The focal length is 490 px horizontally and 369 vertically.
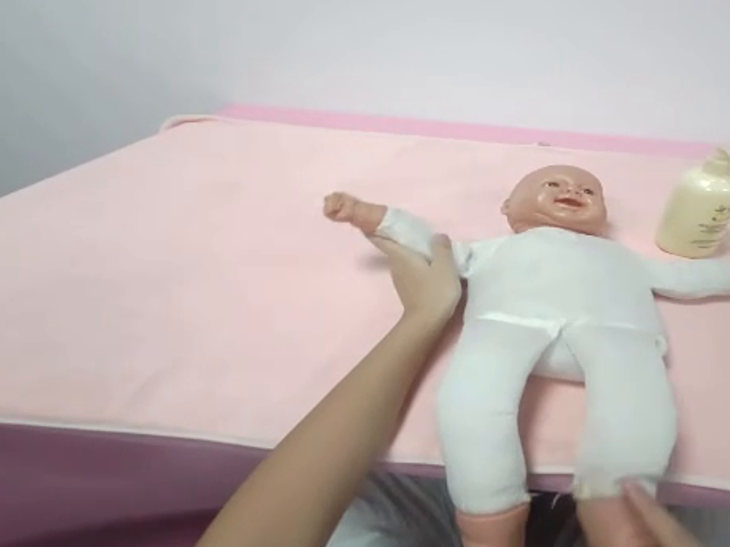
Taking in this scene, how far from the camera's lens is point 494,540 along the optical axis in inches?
12.39

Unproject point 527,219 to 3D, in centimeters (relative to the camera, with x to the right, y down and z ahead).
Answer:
(16.9, -7.3, 50.1)

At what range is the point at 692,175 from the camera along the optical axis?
1.471 feet

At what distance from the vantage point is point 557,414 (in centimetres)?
36.8

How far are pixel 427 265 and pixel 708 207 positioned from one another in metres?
0.32

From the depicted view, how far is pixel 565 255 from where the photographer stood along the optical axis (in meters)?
0.44

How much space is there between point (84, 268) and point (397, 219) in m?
0.33

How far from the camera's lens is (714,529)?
0.51 meters

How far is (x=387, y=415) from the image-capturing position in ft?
1.25

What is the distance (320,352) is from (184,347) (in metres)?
0.11

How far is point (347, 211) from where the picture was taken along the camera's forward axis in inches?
19.24

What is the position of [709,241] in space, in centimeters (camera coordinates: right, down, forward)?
(38.7, -4.2, 48.4)

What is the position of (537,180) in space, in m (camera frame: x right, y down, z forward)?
(0.185, -0.134, 0.510)

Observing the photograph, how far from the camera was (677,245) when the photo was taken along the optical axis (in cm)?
50.1

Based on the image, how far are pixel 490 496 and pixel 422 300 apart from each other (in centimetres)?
19.1

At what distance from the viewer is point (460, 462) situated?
1.086 feet
